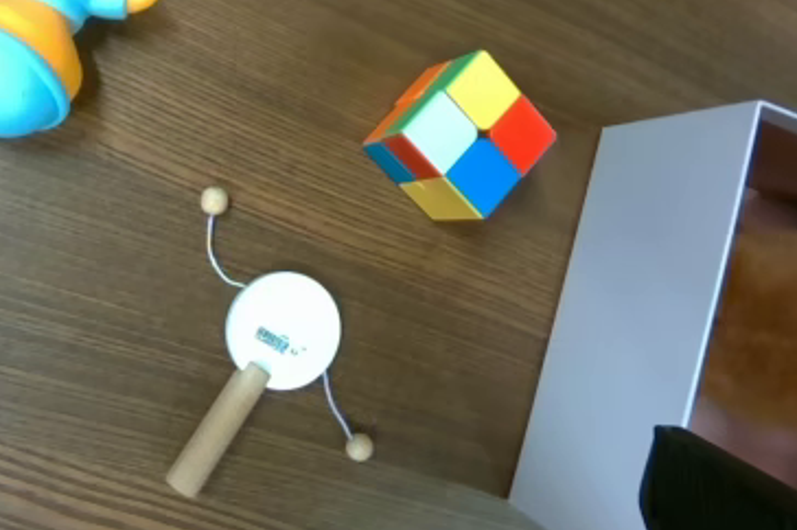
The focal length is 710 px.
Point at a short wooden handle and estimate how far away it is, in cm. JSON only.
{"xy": [230, 408], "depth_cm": 29.2}
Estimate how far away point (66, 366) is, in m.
0.289
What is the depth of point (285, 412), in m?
0.312
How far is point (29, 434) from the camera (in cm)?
28.5
